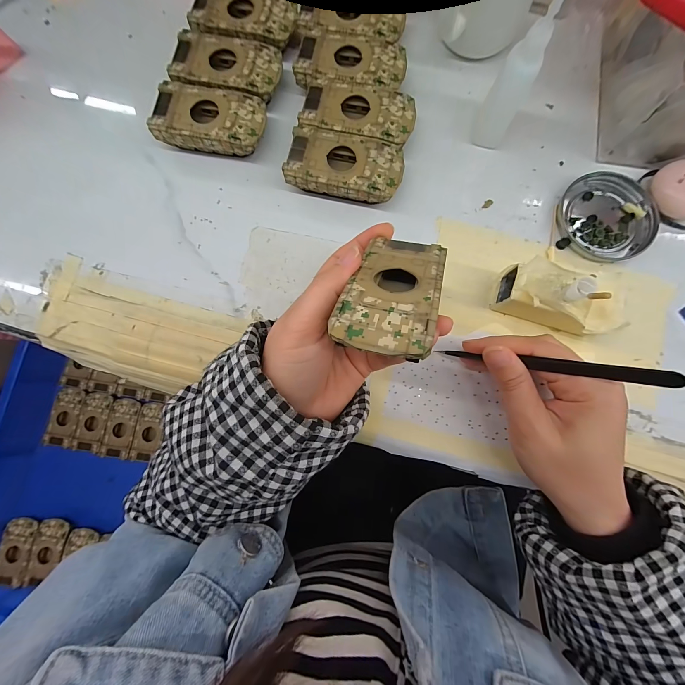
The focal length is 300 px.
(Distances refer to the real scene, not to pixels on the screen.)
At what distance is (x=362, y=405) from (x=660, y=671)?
245mm

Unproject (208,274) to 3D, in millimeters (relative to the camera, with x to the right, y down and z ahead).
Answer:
(-117, -60, 261)

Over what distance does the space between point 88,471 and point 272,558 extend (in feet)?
1.942

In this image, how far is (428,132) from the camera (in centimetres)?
27.7

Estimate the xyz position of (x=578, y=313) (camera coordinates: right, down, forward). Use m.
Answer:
(0.171, -0.021, 0.215)

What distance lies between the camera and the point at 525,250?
258 millimetres

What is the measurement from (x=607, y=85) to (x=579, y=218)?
135mm

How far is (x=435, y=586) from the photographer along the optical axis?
22.9cm

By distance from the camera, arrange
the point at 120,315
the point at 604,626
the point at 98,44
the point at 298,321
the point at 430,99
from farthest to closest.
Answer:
the point at 98,44 > the point at 430,99 > the point at 120,315 > the point at 604,626 > the point at 298,321

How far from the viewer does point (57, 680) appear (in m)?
0.125

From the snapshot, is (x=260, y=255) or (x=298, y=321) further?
(x=260, y=255)

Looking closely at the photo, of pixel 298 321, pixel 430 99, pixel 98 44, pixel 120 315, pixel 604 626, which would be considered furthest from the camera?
pixel 98 44

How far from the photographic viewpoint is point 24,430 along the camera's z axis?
1.628 ft

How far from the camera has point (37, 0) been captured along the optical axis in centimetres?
31.1

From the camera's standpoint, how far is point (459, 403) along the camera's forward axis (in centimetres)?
23.8

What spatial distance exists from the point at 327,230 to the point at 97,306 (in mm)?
211

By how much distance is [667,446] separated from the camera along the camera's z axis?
230 millimetres

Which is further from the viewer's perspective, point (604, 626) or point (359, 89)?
point (359, 89)

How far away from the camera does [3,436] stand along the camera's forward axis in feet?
1.543

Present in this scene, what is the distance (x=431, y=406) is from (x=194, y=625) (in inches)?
7.80

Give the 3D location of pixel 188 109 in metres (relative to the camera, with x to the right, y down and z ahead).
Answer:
(-0.135, -0.204, 0.261)

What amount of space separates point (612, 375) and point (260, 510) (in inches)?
9.97
